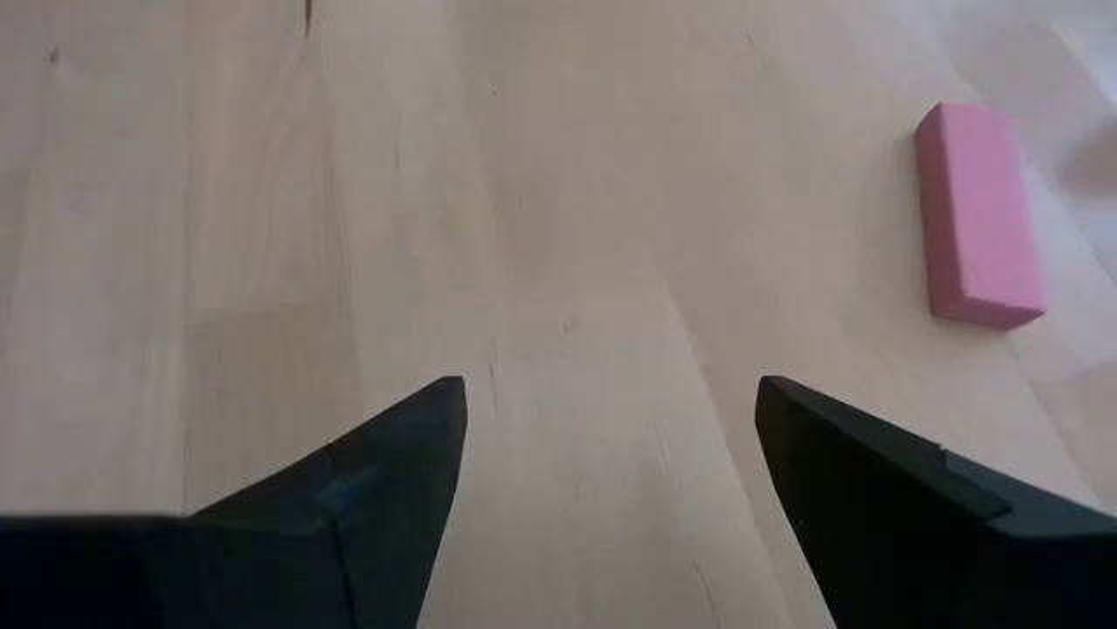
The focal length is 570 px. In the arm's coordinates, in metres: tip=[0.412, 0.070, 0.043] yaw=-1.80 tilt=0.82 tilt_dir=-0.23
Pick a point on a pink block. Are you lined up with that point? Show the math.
Pink block: at (986, 290)
Where the gripper would land if lowered vertically: (600, 462)
Error right in the image ≈ 0.110 m
Error up in the image ≈ 0.046 m
Image right, in the arm's axes = (cos(yaw), sin(yaw)) = (cos(-1.80), sin(-1.80)) = (-0.227, -0.974)
Image up, in the arm's axes = (-sin(yaw), cos(yaw)) = (0.974, -0.227)
Move = error right · image right + error up · image up = 0.110 · (-0.227, -0.974) + 0.046 · (0.974, -0.227) = (0.020, -0.118) m
Goal = tip + move = (0.412, 0.070) + (0.020, -0.118) = (0.432, -0.048) m
Distance to move = √(0.020² + (-0.118)²) = 0.120 m
Lined up (within 0.02 m)? 0.120 ≥ 0.02, so no
